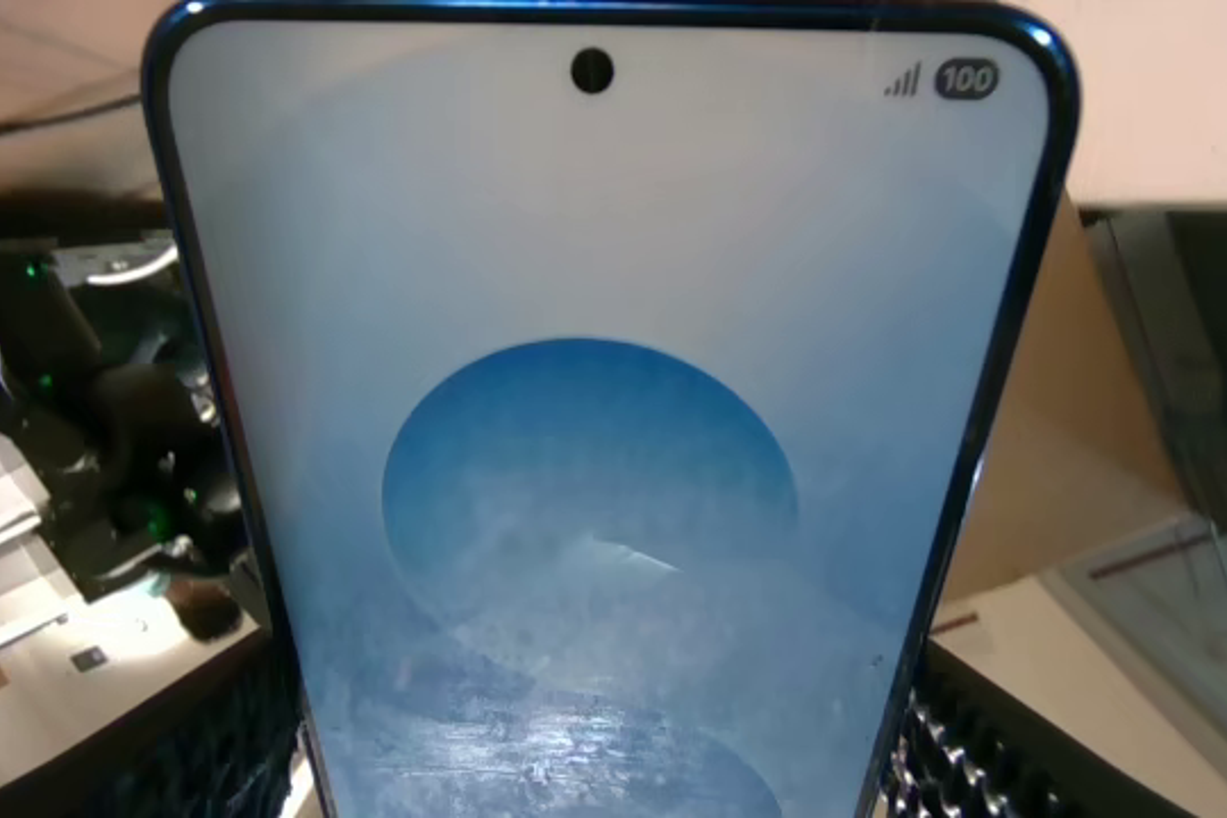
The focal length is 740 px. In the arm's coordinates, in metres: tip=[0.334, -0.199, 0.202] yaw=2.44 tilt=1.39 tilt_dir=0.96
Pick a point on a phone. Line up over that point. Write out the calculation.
Phone: pixel (610, 246)
Where the gripper would land: (591, 671)
Gap right in the image ≈ 0.027 m
Gap up in the image ≈ 0.012 m
Image right, in the arm's axes = (cos(yaw), sin(yaw)) = (cos(2.44), sin(2.44)) = (-0.764, 0.645)
Image up, in the arm's axes = (-sin(yaw), cos(yaw)) = (-0.645, -0.764)
Move = gap right * image right + gap up * image up = 0.027 * (-0.764, 0.645) + 0.012 * (-0.645, -0.764) = (-0.028, 0.008) m
Target = tip + move = (0.334, -0.199) + (-0.028, 0.008) = (0.306, -0.191) m
Length of the move = sqrt((-0.028)^2 + 0.008^2) = 0.029 m
Lined up to begin with (within 0.02 m)? 0.029 >= 0.02, so no
